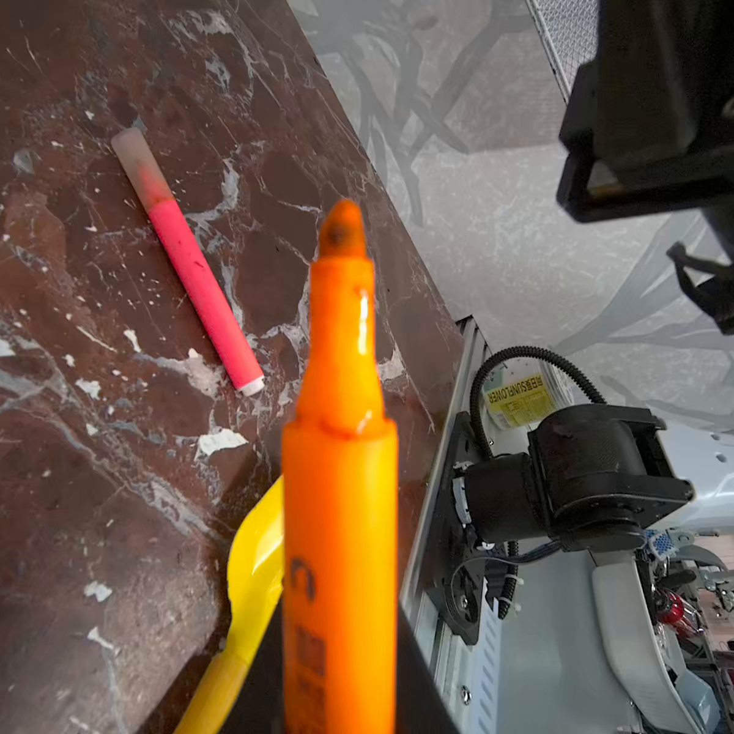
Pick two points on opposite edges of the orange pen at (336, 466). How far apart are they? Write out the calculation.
True size ≈ 1.4 cm
Endpoints: (282, 466), (397, 467)
Apparent size = √((397 - 282)² + (467 - 466)²) = 115 px
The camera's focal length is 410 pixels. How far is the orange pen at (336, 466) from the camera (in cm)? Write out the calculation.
Distance = focal length · true size / apparent size = 410 · 1.4 / 115 = 5.0 cm
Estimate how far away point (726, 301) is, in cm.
16.8
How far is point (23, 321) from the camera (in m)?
0.148
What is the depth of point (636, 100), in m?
0.094
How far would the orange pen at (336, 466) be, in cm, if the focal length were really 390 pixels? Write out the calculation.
Distance = focal length · true size / apparent size = 390 · 1.4 / 115 = 4.7 cm
